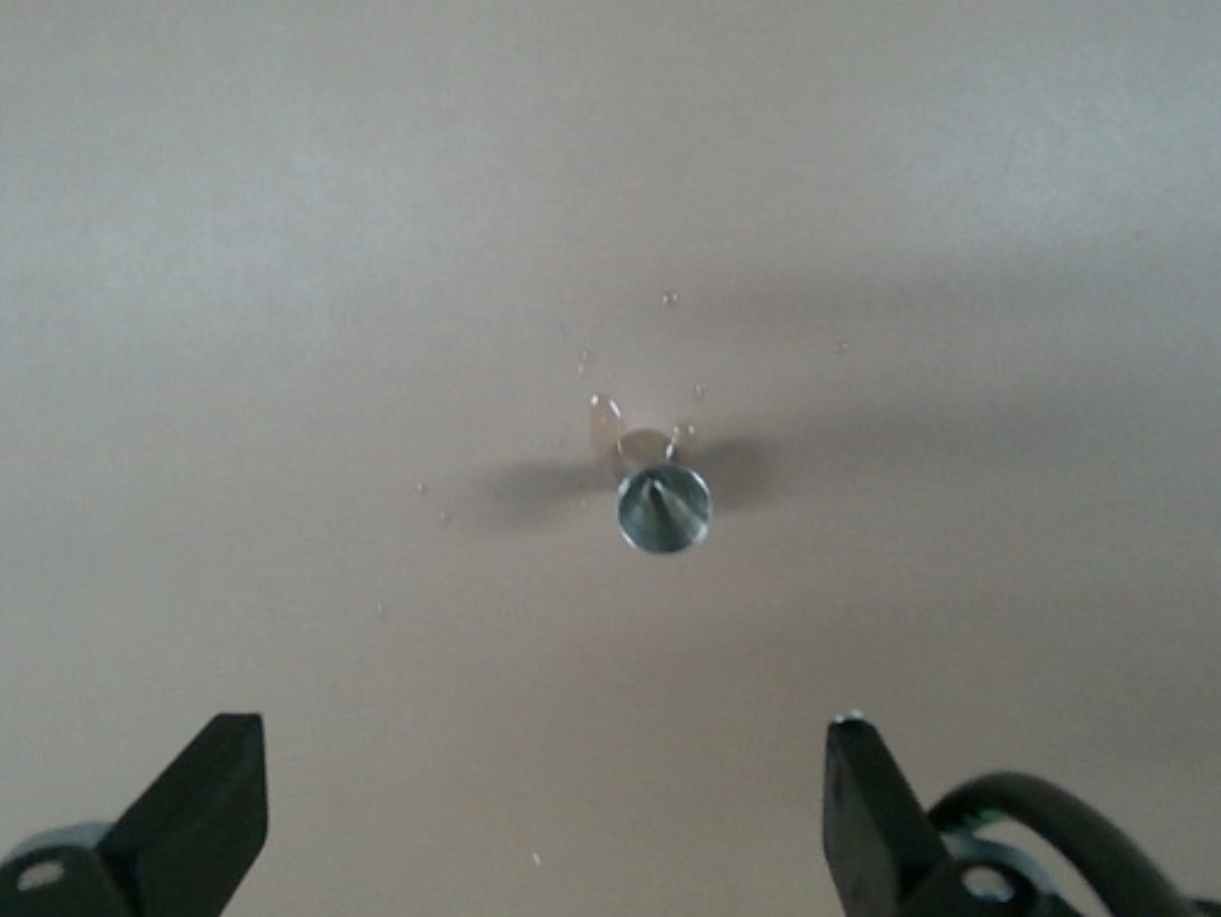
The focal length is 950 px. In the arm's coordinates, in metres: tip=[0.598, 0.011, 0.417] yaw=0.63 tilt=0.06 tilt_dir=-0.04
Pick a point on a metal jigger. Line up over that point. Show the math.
Metal jigger: at (660, 498)
Going straight down, the gripper lands at: (558, 425)
Gap right in the picture ~ 0.053 m
Gap up in the picture ~ -0.024 m
Picture right, in the arm's axes = (cos(yaw), sin(yaw)) = (cos(0.63), sin(0.63)) = (0.808, 0.589)
Picture up, in the arm's axes = (-sin(yaw), cos(yaw)) = (-0.589, 0.808)
Move = gap right * picture right + gap up * picture up = 0.053 * (0.808, 0.589) + (-0.024) * (-0.589, 0.808) = (0.057, 0.012) m
New position = tip + move = (0.598, 0.011) + (0.057, 0.012) = (0.655, 0.023) m
Distance to move = sqrt(0.057**2 + 0.012**2) = 0.058 m
Lined up before moving (within 0.02 m)? 0.058 >= 0.02, so no
